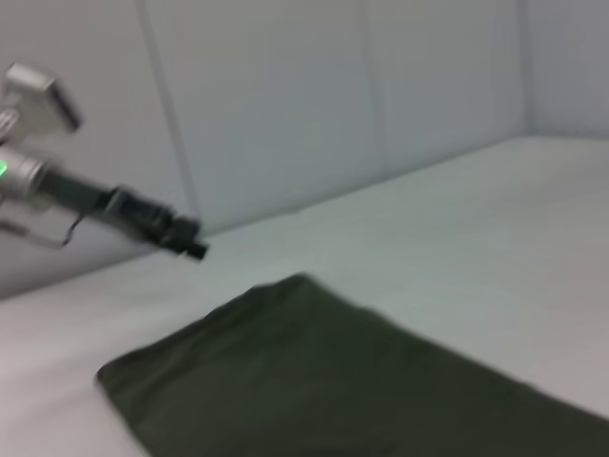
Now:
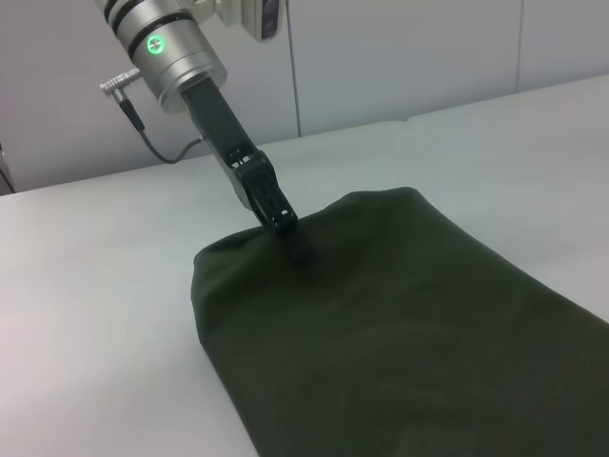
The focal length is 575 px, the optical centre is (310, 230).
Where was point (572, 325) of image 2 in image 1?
[443, 366]
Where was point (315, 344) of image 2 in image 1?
[233, 420]
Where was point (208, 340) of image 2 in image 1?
[134, 435]
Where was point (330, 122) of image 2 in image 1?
[231, 221]
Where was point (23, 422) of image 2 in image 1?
out of view
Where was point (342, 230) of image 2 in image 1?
[249, 317]
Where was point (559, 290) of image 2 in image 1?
[433, 340]
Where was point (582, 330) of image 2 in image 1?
[451, 369]
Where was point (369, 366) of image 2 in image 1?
[281, 430]
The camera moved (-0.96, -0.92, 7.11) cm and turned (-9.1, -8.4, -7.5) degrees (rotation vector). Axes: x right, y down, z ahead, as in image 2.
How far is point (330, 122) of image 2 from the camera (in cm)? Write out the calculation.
Same point in image 1: (231, 221)
Lens distortion: small
Corrected for the turn = (231, 221) rotated by (9.1, 8.4, 7.5) degrees = (323, 124)
Shift in x = 323 - 330 = -7 px, too small to triangulate
Estimated depth ≈ 89.1 cm
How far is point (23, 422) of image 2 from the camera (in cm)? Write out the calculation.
Same point in image 1: out of view, so can't triangulate
Estimated depth ≈ 36.4 cm
